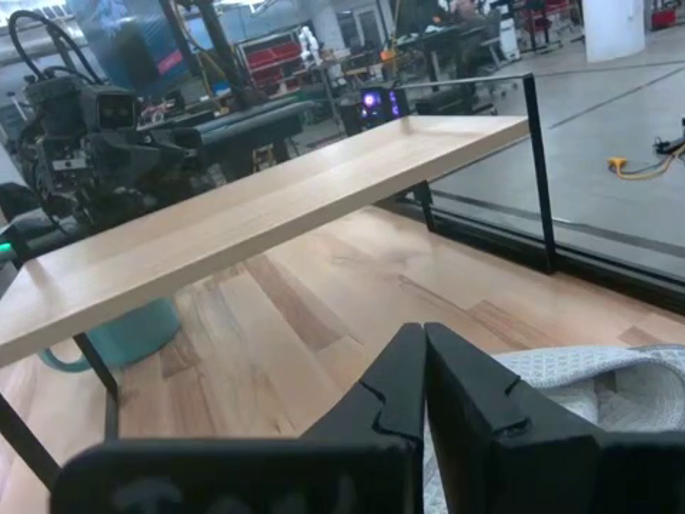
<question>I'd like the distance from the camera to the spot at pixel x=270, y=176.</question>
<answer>444 mm.</answer>
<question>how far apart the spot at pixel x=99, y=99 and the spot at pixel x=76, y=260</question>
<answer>262 mm.</answer>
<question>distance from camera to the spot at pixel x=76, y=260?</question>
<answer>372 mm.</answer>
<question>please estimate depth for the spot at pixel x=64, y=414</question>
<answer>468 mm.</answer>
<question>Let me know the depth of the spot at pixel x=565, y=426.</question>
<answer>57 mm.</answer>
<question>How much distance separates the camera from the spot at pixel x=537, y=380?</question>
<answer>256 mm.</answer>
